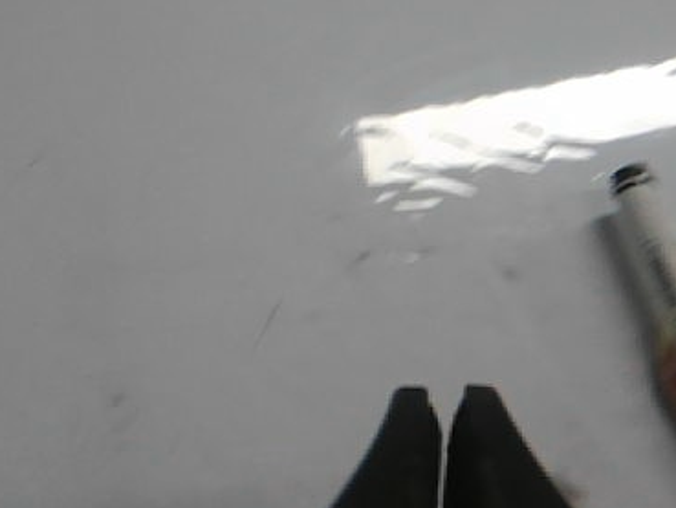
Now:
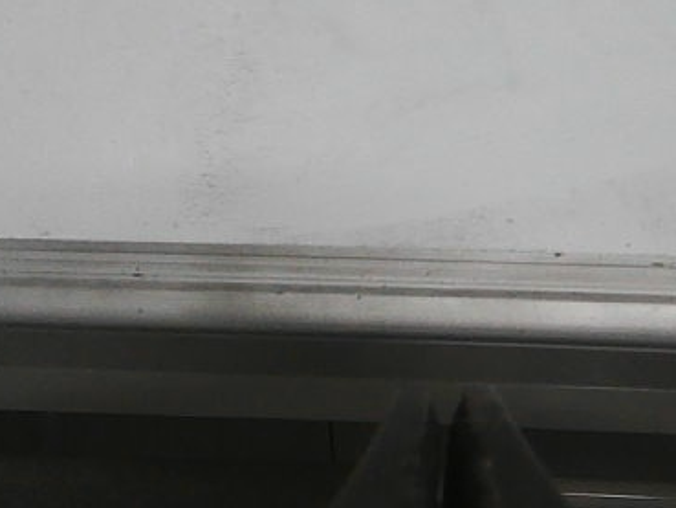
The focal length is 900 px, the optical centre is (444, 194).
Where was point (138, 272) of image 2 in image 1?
out of view
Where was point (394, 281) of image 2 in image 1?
out of view
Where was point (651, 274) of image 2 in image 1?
out of view
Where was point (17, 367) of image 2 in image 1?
out of view
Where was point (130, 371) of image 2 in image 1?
out of view
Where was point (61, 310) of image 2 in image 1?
out of view
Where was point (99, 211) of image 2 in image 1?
out of view
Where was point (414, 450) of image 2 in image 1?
on the gripper
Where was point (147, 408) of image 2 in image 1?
out of view
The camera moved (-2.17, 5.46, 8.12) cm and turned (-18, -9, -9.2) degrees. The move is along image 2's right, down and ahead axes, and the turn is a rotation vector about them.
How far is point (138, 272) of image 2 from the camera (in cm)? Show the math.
Same point in image 1: out of view, so can't triangulate
Estimated depth: about 21.4 cm
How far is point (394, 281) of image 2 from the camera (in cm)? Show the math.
Same point in image 1: out of view, so can't triangulate
Estimated depth: about 21.1 cm
